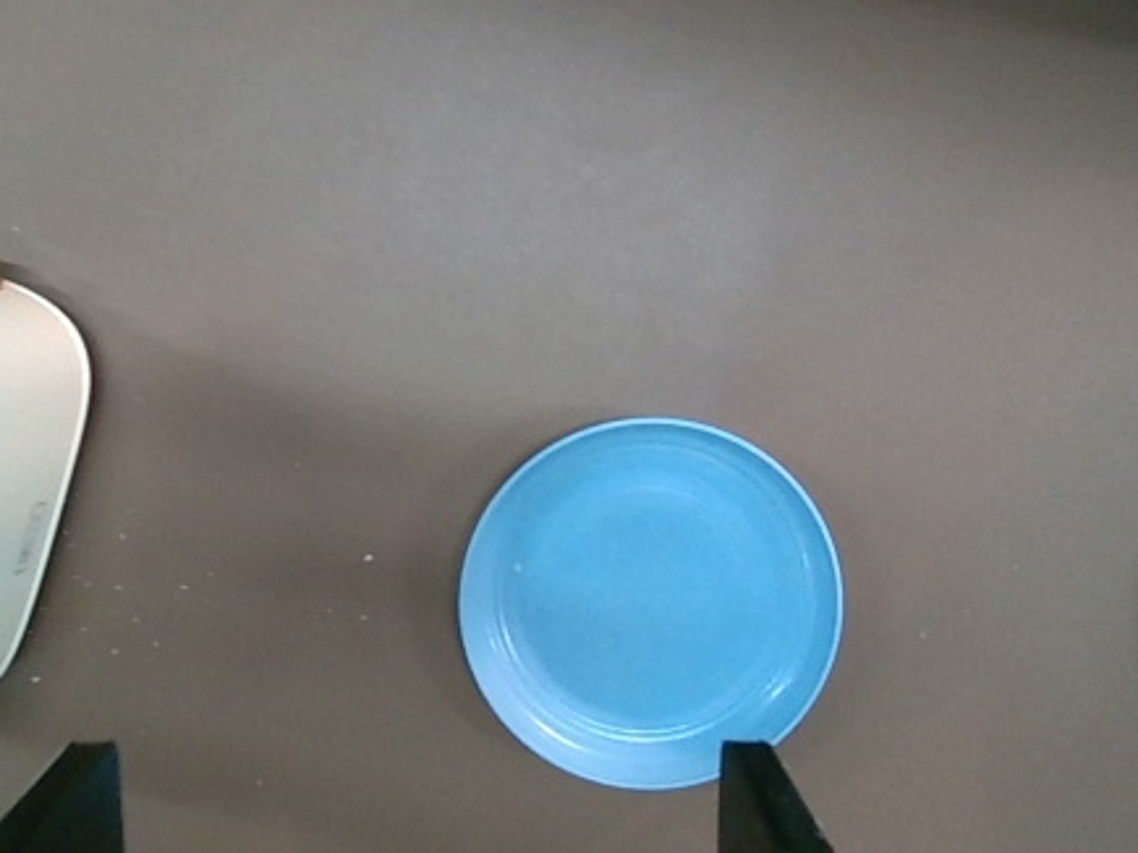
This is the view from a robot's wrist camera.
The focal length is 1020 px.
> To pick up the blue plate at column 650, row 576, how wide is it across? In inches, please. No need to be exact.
8
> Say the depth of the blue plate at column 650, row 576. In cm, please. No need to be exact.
55
